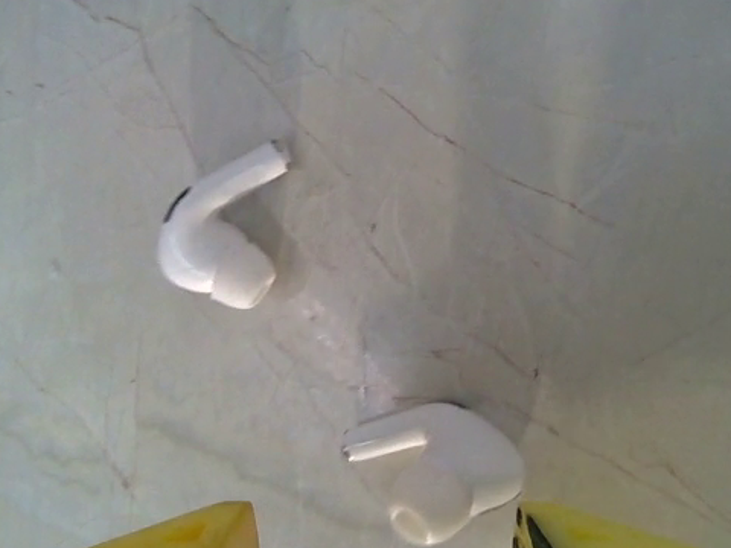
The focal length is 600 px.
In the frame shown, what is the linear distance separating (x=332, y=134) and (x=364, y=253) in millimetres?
22

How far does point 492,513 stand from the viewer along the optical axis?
0.329ft

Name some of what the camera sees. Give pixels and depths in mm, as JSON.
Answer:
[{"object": "white earbud", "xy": [443, 474], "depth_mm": 89}]

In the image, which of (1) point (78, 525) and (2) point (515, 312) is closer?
(2) point (515, 312)

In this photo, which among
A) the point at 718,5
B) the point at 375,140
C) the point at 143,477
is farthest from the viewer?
the point at 143,477

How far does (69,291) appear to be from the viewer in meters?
0.146

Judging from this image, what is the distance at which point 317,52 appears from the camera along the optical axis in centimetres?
10.9

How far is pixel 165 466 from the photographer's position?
0.136 meters

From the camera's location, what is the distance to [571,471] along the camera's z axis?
94mm

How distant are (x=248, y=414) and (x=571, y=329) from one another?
0.067 m

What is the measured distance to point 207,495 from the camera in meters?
0.131

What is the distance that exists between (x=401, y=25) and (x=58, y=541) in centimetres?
15.4

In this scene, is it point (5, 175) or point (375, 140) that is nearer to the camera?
point (375, 140)

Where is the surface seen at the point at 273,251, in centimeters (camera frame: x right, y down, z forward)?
(-1.8, -0.4, 11.7)

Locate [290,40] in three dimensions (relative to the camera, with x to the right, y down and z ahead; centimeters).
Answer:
(-1.4, -4.2, 11.1)

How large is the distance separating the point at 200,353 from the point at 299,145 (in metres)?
0.049

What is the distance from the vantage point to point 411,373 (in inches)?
4.15

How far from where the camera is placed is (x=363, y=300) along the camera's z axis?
0.356ft
